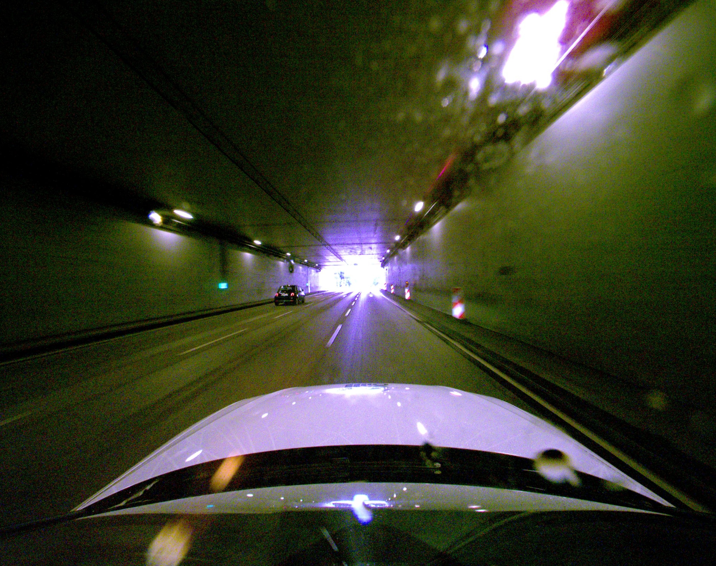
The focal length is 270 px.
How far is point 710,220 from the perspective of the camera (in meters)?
2.68

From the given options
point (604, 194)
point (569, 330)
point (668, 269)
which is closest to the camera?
point (668, 269)

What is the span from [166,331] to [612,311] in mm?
12051

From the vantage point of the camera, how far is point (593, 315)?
4096 millimetres

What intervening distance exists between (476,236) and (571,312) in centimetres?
406

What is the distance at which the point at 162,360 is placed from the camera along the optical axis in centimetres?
566

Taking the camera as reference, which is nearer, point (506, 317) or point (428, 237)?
point (506, 317)

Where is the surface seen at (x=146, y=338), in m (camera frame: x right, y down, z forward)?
(-6.68, 1.73, 8.28)

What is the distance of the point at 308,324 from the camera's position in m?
9.79

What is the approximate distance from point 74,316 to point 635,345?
43.6 feet

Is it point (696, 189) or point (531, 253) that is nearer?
point (696, 189)

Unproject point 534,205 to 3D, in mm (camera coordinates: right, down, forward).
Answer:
(3439, -1507, 5376)

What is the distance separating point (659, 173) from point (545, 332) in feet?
10.1

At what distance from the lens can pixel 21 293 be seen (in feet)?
23.1

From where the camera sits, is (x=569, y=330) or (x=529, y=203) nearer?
(x=569, y=330)

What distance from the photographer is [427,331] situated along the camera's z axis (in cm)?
790

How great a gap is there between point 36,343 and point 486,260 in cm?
1260

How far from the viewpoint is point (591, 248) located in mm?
4083

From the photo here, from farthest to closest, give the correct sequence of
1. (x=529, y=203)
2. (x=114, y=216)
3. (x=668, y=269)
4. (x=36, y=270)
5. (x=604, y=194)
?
(x=114, y=216) > (x=36, y=270) > (x=529, y=203) > (x=604, y=194) > (x=668, y=269)

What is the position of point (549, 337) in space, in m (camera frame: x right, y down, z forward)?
(3.55, 1.06, 5.09)

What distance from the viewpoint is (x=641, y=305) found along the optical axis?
338cm

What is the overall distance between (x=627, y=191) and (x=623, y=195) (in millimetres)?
56

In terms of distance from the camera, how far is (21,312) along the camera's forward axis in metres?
7.01
